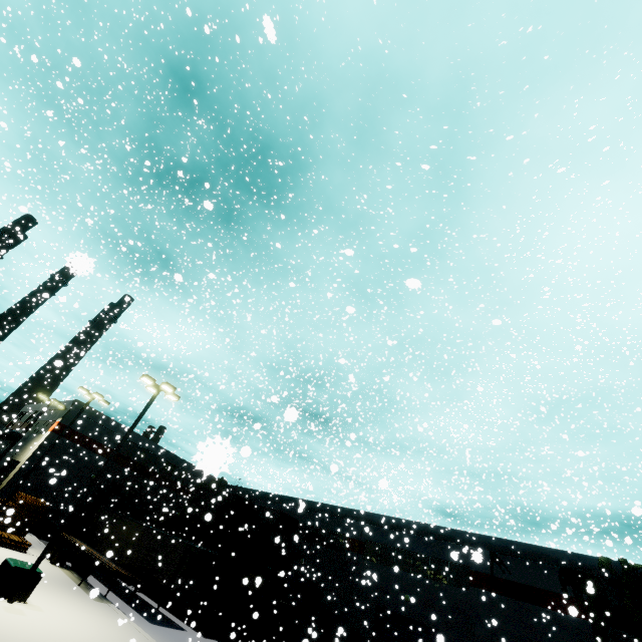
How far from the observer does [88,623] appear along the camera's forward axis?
13734 mm

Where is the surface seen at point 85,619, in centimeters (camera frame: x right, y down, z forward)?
(-1028, 1304, 1403)

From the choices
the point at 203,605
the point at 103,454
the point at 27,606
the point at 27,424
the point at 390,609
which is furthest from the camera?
the point at 27,424

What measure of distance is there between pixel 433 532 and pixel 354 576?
814 cm

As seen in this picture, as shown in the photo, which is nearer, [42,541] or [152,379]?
[152,379]

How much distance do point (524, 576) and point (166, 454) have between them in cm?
3669

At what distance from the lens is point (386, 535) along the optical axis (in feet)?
94.9

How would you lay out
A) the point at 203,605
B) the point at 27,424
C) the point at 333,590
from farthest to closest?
the point at 27,424, the point at 333,590, the point at 203,605

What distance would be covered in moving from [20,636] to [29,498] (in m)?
17.2

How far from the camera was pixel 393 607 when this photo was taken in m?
25.2

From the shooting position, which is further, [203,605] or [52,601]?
[203,605]

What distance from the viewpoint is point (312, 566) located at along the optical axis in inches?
1211

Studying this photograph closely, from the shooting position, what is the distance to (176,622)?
20641 mm

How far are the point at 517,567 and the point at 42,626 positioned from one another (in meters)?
27.2

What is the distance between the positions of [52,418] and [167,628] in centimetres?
2623

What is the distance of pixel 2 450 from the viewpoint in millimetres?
36250

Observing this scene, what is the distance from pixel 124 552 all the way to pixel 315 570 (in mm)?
16779

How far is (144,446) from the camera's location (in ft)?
121

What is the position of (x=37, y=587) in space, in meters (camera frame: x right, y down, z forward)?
(-13.84, 13.00, 15.67)

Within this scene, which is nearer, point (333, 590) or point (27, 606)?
point (27, 606)

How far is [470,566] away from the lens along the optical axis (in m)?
24.2

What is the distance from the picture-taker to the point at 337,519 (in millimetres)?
32469

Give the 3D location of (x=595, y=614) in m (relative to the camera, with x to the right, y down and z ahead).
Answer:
(16.56, 17.71, 19.38)
